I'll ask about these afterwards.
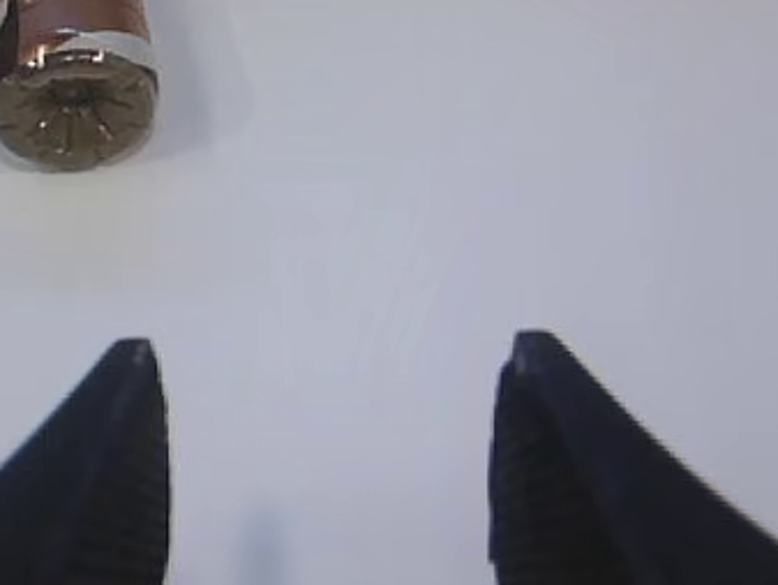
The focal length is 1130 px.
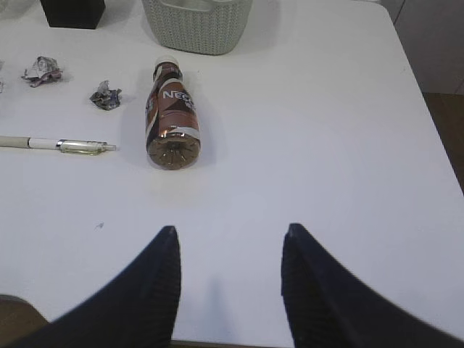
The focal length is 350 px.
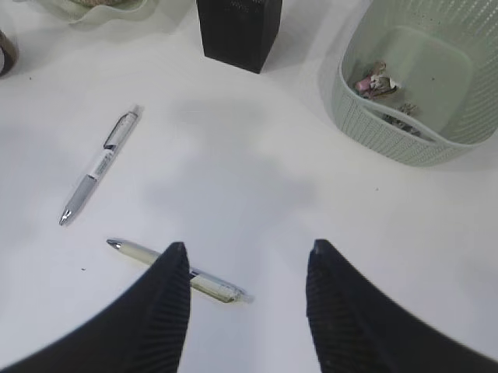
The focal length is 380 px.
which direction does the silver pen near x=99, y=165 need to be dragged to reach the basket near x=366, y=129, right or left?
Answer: Right
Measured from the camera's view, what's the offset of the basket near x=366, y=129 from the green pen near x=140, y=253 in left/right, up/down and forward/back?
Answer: 21.8 cm right, then 12.0 cm up, then 0.3 cm forward
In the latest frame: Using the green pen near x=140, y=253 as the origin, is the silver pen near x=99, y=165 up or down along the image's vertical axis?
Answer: Up
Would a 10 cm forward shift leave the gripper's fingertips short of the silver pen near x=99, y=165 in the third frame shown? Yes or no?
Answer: Yes
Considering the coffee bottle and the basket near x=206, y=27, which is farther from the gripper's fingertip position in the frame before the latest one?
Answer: The basket
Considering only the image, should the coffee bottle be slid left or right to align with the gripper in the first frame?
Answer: Right
